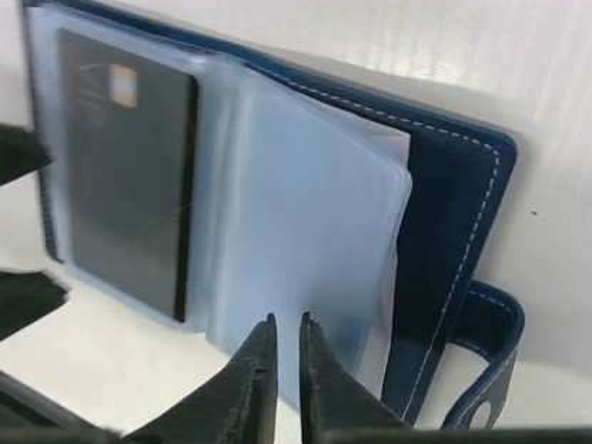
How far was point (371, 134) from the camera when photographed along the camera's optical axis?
0.431 ft

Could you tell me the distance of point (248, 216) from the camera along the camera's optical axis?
156 millimetres

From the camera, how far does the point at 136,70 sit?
157 mm

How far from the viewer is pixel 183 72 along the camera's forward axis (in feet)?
0.488

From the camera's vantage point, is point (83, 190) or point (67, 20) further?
point (83, 190)

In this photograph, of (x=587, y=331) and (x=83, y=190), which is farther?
(x=83, y=190)

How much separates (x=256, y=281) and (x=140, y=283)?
0.050 m

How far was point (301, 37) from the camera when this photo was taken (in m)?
0.142

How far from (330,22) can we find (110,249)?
107mm

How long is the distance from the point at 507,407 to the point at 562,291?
42 millimetres

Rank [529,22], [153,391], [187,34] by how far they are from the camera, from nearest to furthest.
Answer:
[529,22] < [187,34] < [153,391]

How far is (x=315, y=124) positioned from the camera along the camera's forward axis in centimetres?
13.4

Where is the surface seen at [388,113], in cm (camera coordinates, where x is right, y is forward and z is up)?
(2.2, 13.4, 2.5)

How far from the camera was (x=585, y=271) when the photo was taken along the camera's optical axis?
12.9 centimetres

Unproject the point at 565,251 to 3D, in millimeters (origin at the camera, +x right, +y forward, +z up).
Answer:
(64, 130, -7)

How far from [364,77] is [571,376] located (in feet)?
0.306

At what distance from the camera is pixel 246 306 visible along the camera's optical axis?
17.0 cm

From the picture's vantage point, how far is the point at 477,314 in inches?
5.70

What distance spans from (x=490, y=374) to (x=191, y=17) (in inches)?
4.84

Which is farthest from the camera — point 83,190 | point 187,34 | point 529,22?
point 83,190

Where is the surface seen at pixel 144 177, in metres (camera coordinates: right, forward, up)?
(-0.045, 0.170, 0.013)

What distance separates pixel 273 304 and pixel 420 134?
0.064 meters

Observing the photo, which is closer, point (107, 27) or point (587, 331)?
point (587, 331)
